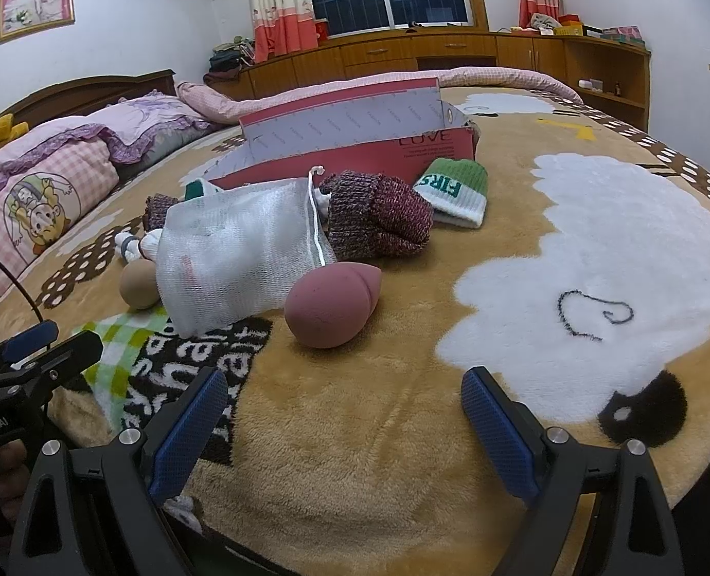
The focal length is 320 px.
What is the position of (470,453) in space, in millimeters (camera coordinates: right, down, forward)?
(43, 61, 100)

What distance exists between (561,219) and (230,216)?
23.0 cm

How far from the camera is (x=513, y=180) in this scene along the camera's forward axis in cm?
25.2

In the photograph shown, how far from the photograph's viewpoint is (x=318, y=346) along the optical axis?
14.9cm

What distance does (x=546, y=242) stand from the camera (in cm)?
17.5

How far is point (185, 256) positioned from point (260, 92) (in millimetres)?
2529

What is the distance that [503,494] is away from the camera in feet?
0.281

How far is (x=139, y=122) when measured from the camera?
2.728 ft

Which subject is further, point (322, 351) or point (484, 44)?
point (484, 44)

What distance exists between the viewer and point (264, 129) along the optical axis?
0.383 metres

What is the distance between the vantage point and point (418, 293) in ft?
0.551

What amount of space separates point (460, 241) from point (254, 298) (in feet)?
0.433

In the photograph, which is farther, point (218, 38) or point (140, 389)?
point (218, 38)

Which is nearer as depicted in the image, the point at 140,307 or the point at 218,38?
the point at 140,307

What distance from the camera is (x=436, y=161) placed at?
0.220 metres

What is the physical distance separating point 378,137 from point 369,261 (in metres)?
0.260

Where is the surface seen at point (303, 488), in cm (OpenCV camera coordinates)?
(-2.0, 8.0, 10.6)

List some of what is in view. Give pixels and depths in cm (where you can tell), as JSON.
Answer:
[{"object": "green-white sock", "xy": [458, 191], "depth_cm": 20.4}, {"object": "pink sponge", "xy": [330, 304], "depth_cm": 14.1}, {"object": "white mesh bag", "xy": [236, 258]}, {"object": "tan sponge", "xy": [139, 283], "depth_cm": 19.7}, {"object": "open red box", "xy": [371, 142], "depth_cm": 23.5}]
